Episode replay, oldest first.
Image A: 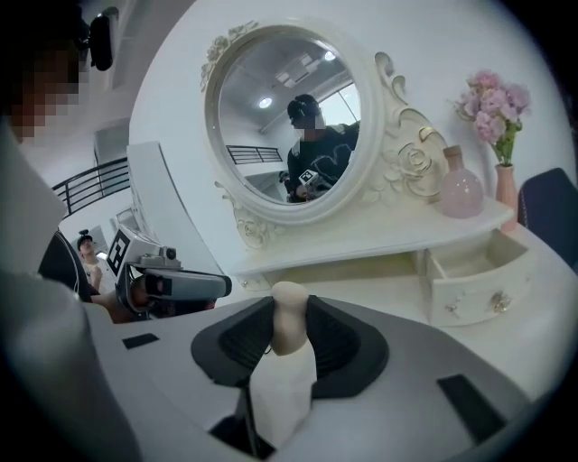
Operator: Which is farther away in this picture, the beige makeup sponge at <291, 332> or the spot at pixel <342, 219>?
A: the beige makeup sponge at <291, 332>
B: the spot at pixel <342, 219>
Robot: B
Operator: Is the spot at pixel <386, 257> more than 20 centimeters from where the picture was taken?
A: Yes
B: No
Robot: A
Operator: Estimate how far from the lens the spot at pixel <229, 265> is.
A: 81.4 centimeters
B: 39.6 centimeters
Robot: A
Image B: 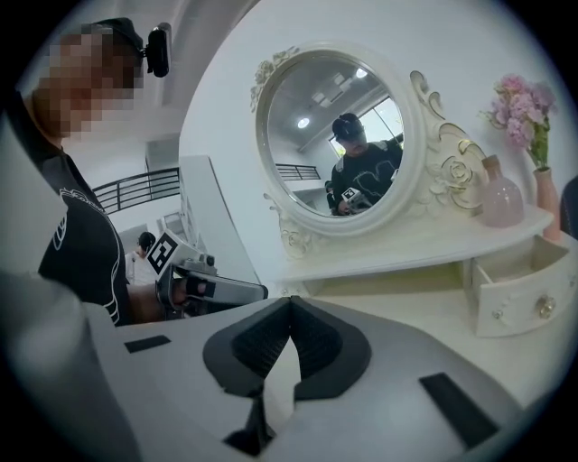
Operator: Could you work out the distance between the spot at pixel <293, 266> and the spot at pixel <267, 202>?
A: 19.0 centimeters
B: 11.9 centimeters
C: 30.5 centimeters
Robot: C
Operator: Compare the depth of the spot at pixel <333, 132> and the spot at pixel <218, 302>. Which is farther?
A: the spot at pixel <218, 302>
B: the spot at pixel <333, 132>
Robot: B
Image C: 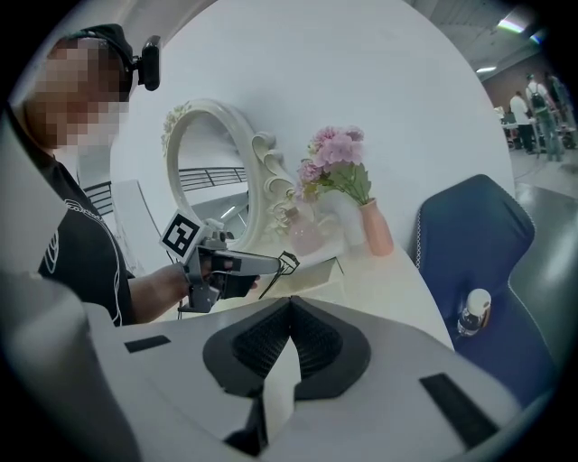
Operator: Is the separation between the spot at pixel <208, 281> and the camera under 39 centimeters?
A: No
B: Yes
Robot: B
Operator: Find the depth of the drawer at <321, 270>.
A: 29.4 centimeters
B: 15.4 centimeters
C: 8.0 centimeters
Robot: A
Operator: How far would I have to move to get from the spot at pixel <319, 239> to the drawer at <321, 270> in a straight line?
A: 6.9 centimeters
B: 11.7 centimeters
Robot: A
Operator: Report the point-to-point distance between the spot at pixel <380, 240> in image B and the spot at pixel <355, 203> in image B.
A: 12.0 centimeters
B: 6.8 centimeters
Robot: A
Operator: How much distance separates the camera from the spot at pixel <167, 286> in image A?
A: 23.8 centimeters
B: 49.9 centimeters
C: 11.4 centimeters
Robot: C
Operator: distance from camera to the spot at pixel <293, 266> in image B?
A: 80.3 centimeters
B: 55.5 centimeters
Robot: B
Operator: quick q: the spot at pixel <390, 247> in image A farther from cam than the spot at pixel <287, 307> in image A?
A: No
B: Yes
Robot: B
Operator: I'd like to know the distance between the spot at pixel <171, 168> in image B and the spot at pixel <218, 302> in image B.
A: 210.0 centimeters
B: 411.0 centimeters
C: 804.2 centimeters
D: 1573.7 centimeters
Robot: B
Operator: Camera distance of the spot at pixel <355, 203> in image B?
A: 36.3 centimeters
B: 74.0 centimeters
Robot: A
